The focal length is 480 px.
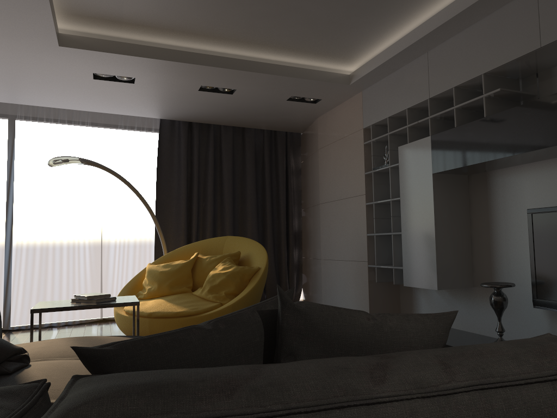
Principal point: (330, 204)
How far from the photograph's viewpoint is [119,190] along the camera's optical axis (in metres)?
6.06

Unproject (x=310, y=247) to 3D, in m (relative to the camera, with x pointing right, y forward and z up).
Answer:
(-0.29, 6.54, -0.60)

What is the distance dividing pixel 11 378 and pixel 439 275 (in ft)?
9.86

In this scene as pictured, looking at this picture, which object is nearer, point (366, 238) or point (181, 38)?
point (181, 38)

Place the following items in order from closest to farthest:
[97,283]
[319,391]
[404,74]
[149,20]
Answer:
[319,391] < [149,20] < [404,74] < [97,283]

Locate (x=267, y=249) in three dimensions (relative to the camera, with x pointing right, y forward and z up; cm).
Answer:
(-90, 675, -63)

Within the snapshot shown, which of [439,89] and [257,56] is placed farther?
[257,56]

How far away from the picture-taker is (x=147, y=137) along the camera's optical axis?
6.35 metres

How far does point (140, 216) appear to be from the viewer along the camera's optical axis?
6.25 metres

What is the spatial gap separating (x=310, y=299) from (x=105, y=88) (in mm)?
3600

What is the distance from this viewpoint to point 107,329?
5409mm

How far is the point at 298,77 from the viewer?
15.2ft

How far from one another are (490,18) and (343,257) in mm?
2968

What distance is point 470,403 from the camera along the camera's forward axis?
0.79 metres

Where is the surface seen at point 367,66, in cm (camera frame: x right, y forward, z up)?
(35, 454, 130)

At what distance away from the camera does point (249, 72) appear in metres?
4.45

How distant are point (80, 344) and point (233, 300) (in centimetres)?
174

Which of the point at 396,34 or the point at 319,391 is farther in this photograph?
the point at 396,34

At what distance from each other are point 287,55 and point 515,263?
2.75 metres

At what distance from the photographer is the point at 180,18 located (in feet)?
12.3

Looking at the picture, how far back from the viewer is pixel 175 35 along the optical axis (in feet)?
13.3

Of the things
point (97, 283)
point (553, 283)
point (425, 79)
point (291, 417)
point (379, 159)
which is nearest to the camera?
point (291, 417)

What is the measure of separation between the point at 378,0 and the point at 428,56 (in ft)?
2.41
